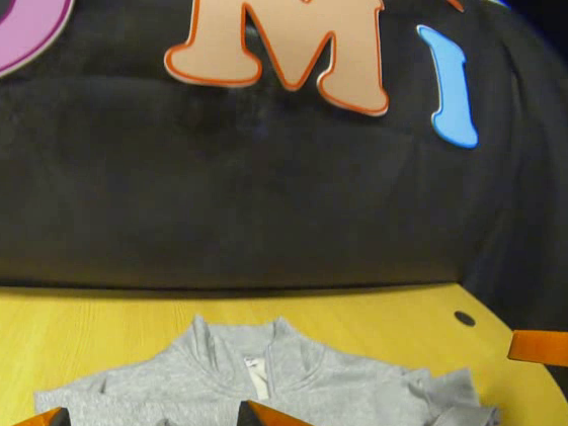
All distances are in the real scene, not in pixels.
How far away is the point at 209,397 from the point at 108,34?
426 millimetres

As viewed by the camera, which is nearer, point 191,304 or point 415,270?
point 191,304

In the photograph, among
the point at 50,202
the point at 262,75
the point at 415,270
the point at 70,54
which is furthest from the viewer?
the point at 415,270

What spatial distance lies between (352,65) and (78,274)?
495mm

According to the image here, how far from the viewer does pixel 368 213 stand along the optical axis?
49.1cm

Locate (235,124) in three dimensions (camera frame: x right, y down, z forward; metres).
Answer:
(-0.049, -0.117, 0.368)

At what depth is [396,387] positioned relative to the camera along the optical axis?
0.307 m

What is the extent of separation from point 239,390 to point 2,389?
230 millimetres

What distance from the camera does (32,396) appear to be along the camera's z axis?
175 mm

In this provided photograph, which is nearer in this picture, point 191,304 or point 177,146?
point 177,146

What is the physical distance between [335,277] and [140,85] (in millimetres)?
403

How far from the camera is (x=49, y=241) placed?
0.310 metres

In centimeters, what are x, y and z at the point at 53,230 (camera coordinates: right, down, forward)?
(-26.5, 1.4, 30.8)

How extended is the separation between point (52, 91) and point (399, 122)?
18.43 inches

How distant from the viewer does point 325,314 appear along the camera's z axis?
454 mm

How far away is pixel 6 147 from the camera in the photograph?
0.253 metres

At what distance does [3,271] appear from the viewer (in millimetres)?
292

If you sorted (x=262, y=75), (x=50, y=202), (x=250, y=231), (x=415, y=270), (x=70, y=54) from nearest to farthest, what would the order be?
(x=70, y=54)
(x=50, y=202)
(x=262, y=75)
(x=250, y=231)
(x=415, y=270)

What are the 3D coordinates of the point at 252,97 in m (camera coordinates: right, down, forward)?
(-0.025, -0.155, 0.366)

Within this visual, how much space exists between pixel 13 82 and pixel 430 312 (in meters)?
0.717

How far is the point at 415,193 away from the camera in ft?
1.727

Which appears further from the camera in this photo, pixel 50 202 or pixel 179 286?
pixel 179 286

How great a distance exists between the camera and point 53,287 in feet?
1.108
